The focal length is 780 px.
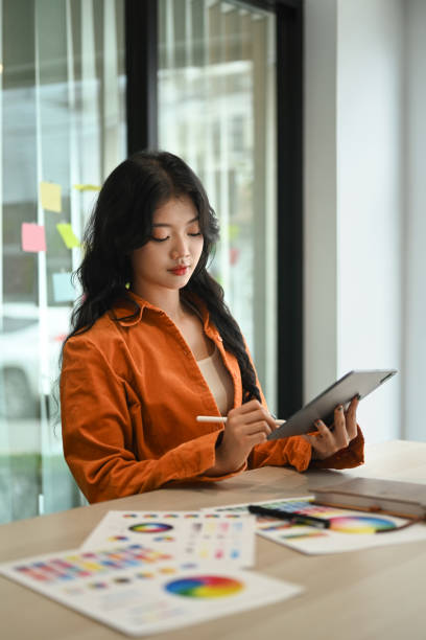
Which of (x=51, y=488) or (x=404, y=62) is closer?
(x=51, y=488)

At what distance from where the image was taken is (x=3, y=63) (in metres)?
2.14

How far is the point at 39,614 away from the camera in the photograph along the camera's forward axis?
0.72 m

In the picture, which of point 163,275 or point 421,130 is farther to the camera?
point 421,130

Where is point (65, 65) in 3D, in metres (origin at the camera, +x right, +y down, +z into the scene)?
(-0.43, -0.75, 2.30)

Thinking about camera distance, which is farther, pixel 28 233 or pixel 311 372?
pixel 311 372

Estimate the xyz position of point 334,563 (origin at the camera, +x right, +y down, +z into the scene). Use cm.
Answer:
(13, 27, 86)

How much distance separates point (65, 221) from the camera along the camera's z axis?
7.52ft

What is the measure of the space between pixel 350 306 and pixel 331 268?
18 cm

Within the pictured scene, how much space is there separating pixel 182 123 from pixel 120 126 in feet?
0.96

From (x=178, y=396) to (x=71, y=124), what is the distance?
118 cm

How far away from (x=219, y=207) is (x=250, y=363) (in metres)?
1.31

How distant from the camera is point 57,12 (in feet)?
7.43

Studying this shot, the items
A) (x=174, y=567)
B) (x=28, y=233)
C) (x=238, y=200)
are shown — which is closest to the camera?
(x=174, y=567)

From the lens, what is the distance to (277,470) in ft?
4.72

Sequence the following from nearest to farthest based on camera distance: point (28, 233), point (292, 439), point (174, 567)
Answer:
1. point (174, 567)
2. point (292, 439)
3. point (28, 233)

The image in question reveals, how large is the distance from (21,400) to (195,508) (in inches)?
46.6

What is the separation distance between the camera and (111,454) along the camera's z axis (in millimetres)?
1322

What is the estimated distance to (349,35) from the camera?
3.01 meters

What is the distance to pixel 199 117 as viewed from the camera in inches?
108

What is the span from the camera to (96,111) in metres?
2.38

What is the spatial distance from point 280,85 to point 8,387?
5.44 ft

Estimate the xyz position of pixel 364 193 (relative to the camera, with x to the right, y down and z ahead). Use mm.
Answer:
(603, -500, 3109)
